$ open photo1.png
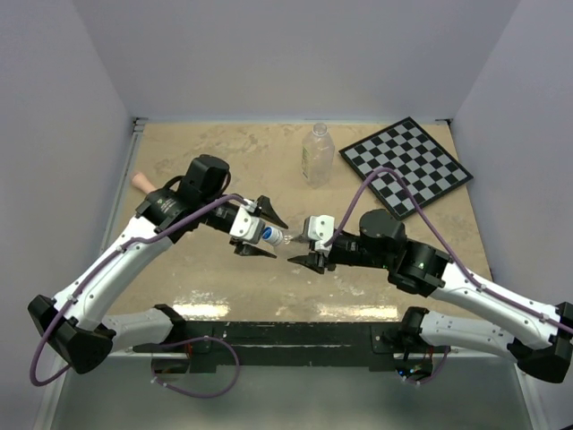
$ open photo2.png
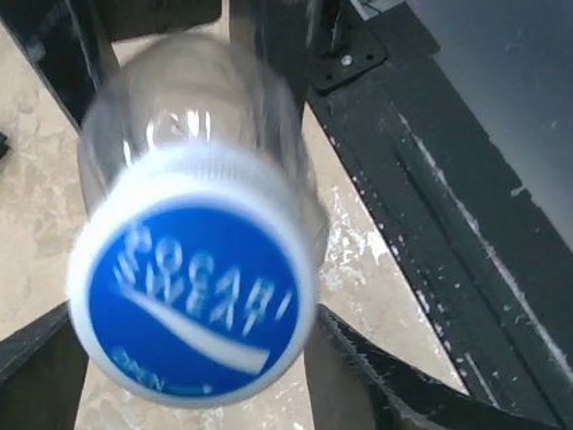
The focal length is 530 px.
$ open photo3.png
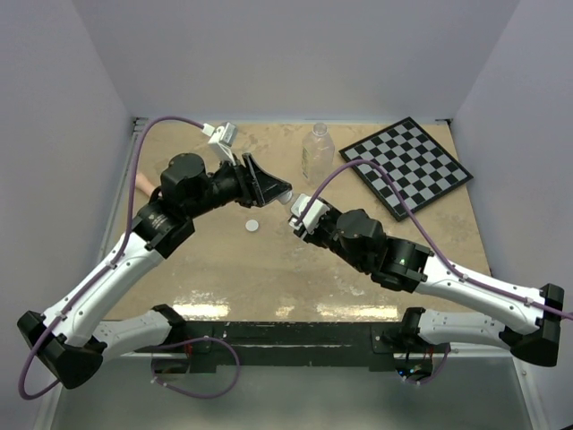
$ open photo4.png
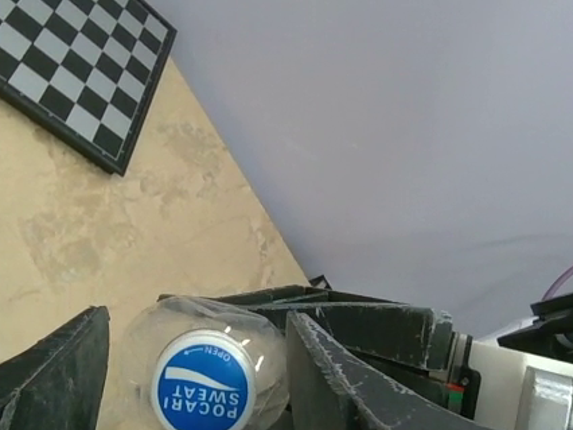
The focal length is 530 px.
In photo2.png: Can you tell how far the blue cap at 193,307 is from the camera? 58 mm
